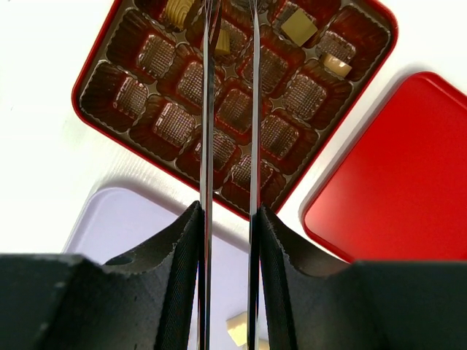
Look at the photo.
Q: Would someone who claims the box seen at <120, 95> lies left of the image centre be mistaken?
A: no
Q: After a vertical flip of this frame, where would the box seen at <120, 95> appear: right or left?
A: left
